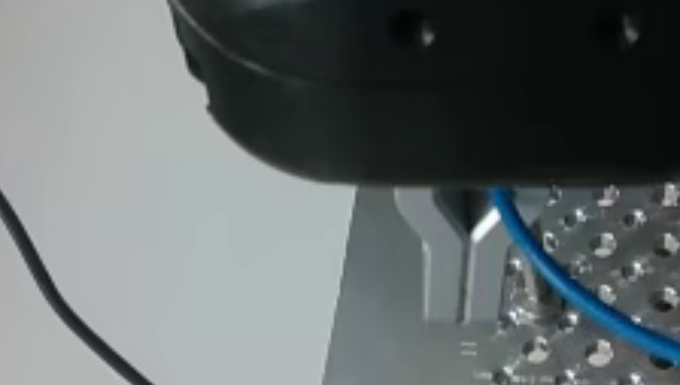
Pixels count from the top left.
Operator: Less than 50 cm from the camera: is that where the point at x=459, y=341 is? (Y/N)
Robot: Y
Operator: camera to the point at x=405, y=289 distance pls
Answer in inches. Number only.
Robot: 12.7
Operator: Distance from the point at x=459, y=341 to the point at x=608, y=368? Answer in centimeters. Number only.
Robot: 5.0
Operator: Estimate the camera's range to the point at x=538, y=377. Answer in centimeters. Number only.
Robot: 29.4
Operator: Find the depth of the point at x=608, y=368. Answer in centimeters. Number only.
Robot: 28.8
